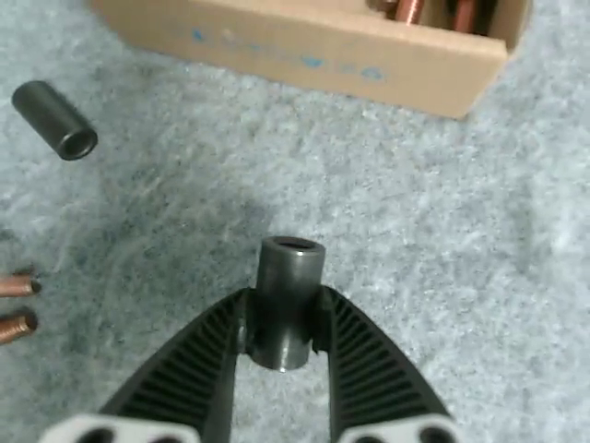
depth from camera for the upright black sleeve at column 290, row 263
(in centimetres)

11.5 cm.

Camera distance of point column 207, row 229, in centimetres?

17.5 cm.

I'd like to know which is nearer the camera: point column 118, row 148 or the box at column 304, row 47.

The box at column 304, row 47.

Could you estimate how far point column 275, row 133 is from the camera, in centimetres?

17.8 cm.

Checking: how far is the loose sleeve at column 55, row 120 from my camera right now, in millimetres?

175 mm.

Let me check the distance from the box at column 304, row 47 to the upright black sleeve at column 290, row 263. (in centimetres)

7.9 cm.

